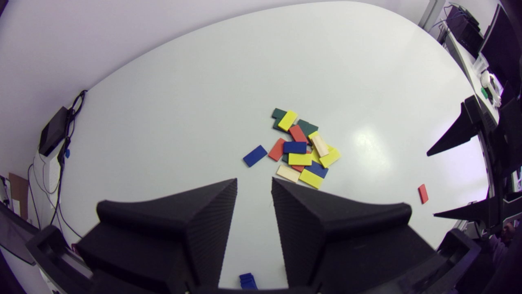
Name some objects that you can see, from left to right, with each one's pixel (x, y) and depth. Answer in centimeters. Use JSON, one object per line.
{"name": "blue block", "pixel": [247, 280], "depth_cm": 23.9}
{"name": "blue block", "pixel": [259, 152], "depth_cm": 34.2}
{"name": "red block", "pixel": [276, 152], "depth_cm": 33.7}
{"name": "dark green block", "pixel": [278, 113], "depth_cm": 36.7}
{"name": "yellow block", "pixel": [286, 122], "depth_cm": 35.2}
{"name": "yellow block", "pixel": [290, 174], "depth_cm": 32.0}
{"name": "yellow block", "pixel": [294, 159], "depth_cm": 32.3}
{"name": "blue block", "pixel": [295, 147], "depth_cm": 32.7}
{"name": "red block", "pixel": [295, 131], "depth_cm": 34.4}
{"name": "yellow block", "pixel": [315, 181], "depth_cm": 31.0}
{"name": "blue block", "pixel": [316, 168], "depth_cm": 31.8}
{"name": "yellow block", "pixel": [334, 154], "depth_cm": 31.8}

